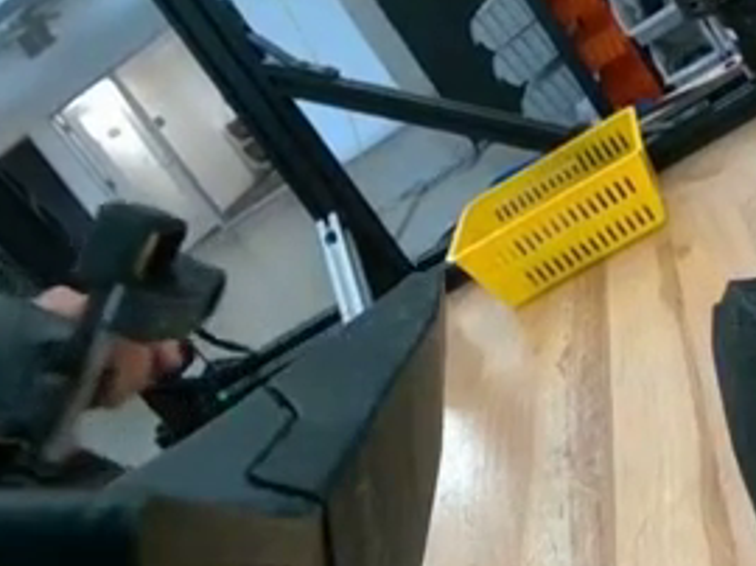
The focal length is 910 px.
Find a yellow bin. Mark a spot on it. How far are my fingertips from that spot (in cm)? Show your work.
Where the fingertips would meet: at (575, 314), depth ≈ 10.9 cm
Yellow bin: at (575, 205), depth ≈ 60.3 cm
Ahead = object depth - fingertip depth = 60.3 - 10.9 = 49.4 cm
Right of the fingertips ≈ 4.8 cm
Down from the fingertips ≈ 1.2 cm
Straight-line distance = sqrt(ahead^2 + right^2 + down^2) = sqrt(49.4^2 + 4.8^2 + 1.2^2) = 49.6 cm
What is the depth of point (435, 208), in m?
3.60
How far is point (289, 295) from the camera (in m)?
3.56
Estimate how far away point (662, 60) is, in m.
2.39
